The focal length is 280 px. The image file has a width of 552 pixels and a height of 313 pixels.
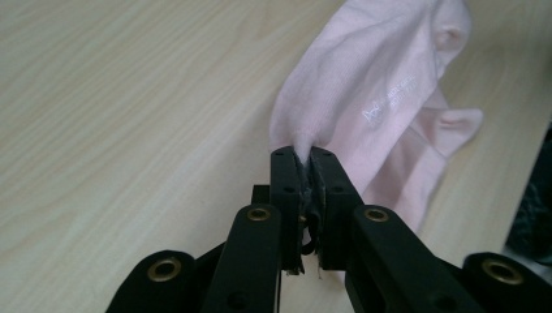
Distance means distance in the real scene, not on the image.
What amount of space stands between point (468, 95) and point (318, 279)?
0.652ft

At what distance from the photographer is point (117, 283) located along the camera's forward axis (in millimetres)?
169

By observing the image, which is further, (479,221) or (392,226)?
(479,221)

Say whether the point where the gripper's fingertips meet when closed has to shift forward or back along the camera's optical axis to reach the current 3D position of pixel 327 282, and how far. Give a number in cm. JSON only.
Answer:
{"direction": "forward", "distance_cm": 6.0}

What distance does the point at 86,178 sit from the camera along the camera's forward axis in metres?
0.195

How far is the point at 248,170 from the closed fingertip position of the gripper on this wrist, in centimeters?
9.4

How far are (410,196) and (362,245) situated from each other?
129 millimetres

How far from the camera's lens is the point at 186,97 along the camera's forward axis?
0.227 m

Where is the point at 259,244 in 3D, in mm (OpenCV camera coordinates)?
(-4, 19, 63)

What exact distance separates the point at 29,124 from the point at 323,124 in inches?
8.81

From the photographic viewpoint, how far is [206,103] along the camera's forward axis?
8.86 inches

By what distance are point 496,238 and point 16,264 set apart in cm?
30.7

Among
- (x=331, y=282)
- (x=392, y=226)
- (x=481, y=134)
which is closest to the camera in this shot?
(x=392, y=226)

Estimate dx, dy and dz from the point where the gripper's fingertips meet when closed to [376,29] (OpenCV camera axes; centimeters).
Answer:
(4.0, -7.0, 2.4)

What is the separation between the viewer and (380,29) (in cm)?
13.8

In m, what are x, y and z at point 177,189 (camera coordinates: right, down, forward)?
(-0.068, 0.023, 0.194)

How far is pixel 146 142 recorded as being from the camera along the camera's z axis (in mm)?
209

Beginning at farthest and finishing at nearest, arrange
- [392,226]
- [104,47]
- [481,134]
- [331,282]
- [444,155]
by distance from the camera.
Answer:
[104,47] > [481,134] > [444,155] > [331,282] > [392,226]

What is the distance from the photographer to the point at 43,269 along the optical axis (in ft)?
0.557

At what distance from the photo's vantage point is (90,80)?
23.0 centimetres

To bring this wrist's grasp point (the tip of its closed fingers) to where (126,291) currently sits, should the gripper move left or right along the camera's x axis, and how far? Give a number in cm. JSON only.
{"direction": "left", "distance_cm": 3.8}

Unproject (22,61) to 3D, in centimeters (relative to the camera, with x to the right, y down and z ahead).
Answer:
(-21.3, -7.9, 23.6)

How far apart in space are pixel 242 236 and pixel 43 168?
20.4 centimetres

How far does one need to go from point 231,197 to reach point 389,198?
10.5 centimetres

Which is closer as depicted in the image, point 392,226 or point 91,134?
point 392,226

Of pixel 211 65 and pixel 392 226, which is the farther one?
pixel 211 65

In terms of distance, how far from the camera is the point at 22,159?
0.199 metres
